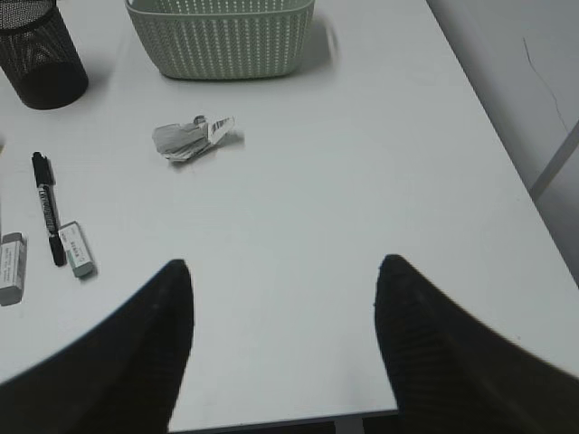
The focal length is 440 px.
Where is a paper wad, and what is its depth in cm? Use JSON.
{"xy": [188, 137], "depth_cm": 42.2}
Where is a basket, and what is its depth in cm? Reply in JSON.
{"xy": [222, 41], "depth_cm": 44.5}
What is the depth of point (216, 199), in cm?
40.2
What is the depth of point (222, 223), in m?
0.387
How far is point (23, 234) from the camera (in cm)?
37.8
